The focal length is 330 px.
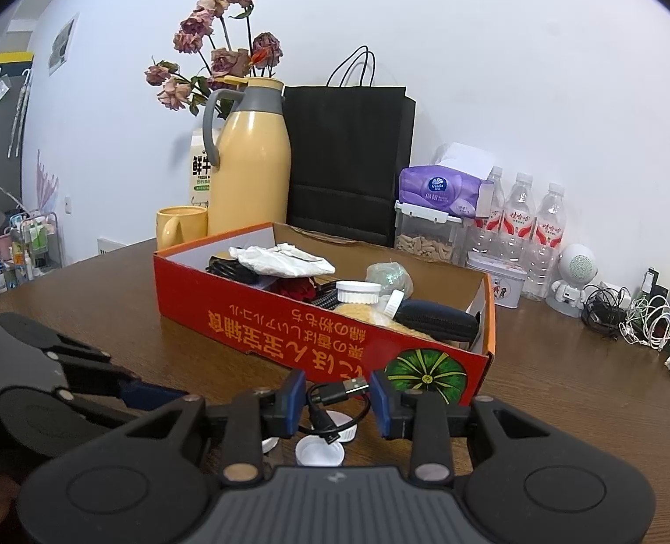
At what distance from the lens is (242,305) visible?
26.5 cm

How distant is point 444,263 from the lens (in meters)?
0.41

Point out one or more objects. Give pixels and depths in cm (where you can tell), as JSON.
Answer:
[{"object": "red cardboard box", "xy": [293, 334], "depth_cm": 25.1}, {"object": "coiled black USB cable", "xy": [333, 393]}]

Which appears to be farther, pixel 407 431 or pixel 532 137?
pixel 532 137

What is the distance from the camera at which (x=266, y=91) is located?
473 millimetres

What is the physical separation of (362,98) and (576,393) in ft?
1.81

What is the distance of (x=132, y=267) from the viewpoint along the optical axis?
46.1cm

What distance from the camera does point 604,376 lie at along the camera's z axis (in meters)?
0.30

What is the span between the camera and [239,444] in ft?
0.21

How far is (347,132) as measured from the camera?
21.76 inches

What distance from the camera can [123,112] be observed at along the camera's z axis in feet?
3.06

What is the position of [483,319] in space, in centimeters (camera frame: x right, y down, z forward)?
(13.6, 4.1, 27.5)

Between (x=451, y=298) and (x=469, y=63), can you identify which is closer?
(x=451, y=298)

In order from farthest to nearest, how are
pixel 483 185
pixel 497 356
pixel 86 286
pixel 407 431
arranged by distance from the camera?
pixel 483 185
pixel 86 286
pixel 497 356
pixel 407 431

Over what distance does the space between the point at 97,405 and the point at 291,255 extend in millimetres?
282

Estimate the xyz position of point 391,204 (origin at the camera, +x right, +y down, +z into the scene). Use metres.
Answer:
(0.096, -0.117, 0.548)

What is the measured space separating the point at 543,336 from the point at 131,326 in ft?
1.77

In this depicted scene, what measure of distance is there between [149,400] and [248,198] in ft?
1.29
